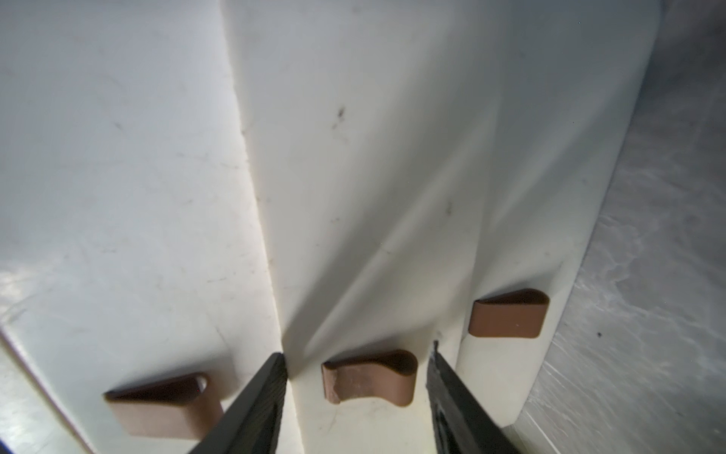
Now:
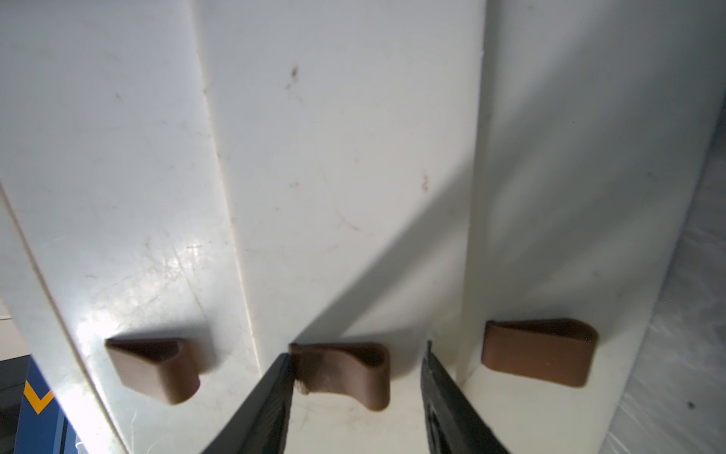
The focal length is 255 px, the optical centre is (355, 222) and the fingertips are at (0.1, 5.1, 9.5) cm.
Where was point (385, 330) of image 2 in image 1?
[406, 332]
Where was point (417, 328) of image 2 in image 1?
[430, 325]
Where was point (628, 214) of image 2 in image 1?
[573, 212]
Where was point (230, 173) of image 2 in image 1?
[269, 216]
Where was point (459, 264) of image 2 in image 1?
[469, 270]
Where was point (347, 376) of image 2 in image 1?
[376, 382]
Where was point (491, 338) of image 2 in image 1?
[477, 313]
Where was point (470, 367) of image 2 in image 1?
[461, 338]
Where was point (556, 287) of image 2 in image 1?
[522, 267]
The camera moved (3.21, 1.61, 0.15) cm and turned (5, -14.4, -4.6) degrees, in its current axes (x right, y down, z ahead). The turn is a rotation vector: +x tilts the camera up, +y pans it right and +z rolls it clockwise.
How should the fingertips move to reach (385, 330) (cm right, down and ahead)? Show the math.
In image 1: (406, 332)
Lens distortion: small
Without the rotation = (406, 332) rotated by (-5, 14.4, 4.6) degrees = (470, 378)
Shift in x = 470 - 385 = 85 px
Pixels from centre = 470 - 355 = 115 px
Depth = (focal length * move right - pixels from centre * move ahead) / shift = (255 * 3.21 - 115 * 0.15) / 85 = (818.55 - 17.25) / 85 = 801.3 / 85 = 9.4 cm
Right of the camera ~ 1.1 cm
Down from the camera ~ 3.7 cm
Offset = (right, down, depth) - fingertips = (1.1, 3.7, 9.4) - (0.1, 5.1, 9.5) = (1.0, -1.4, -0.1) cm
Between the fingers? maybe
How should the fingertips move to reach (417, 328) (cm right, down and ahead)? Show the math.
In image 1: (430, 325)
Lens distortion: small
Without the rotation = (430, 325) rotated by (-5, 14.4, 4.6) degrees = (501, 375)
Shift in x = 501 - 417 = 84 px
Pixels from centre = 501 - 355 = 146 px
Depth = (focal length * move right - pixels from centre * move ahead) / shift = (255 * 3.21 - 146 * 0.15) / 84 = (818.55 - 21.9) / 84 = 796.65 / 84 = 9.5 cm
Right of the camera ~ 2.3 cm
Down from the camera ~ 3.7 cm
Offset = (right, down, depth) - fingertips = (2.3, 3.7, 9.5) - (0.1, 5.1, 9.5) = (2.2, -1.4, 0.0) cm
Between the fingers? maybe
